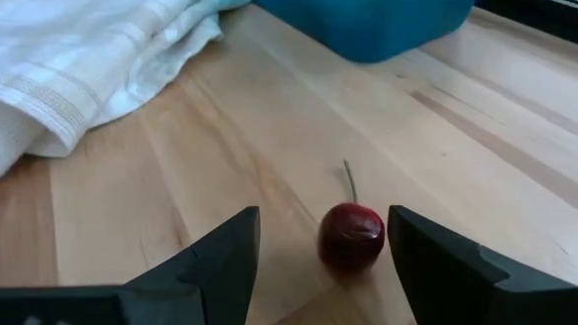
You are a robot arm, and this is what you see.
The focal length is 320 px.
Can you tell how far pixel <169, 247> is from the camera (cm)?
11.8 centimeters
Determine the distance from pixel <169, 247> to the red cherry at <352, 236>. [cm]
6.7 centimeters
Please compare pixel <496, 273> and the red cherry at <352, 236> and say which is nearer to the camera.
pixel <496, 273>
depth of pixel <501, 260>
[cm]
6.6 centimeters
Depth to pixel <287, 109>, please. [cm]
17.4 centimeters
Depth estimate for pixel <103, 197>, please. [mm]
135 millimeters
